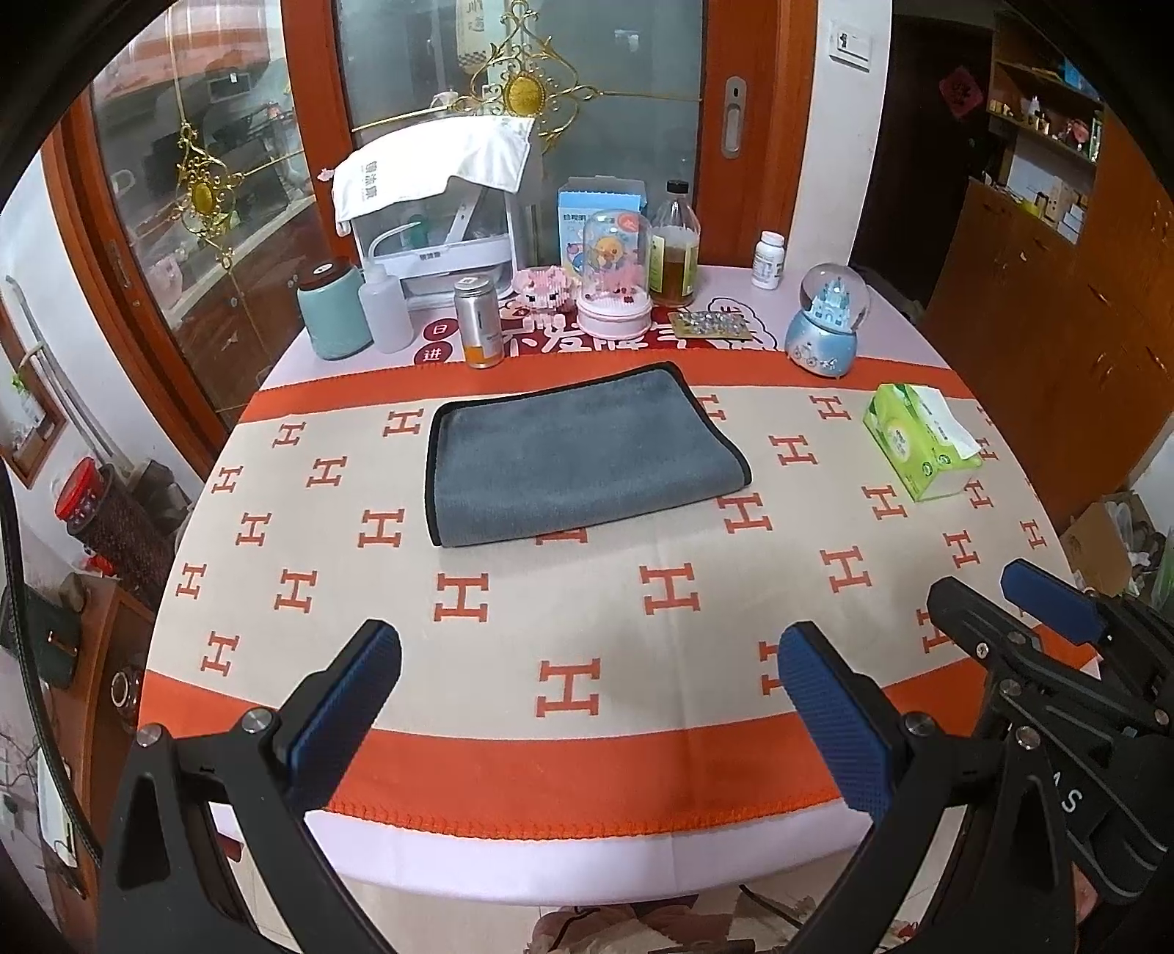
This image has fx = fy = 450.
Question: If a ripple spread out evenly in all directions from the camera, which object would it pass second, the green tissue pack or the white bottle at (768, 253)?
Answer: the white bottle

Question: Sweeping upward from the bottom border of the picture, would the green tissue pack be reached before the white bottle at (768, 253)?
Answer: yes

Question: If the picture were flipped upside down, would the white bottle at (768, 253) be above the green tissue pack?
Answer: no

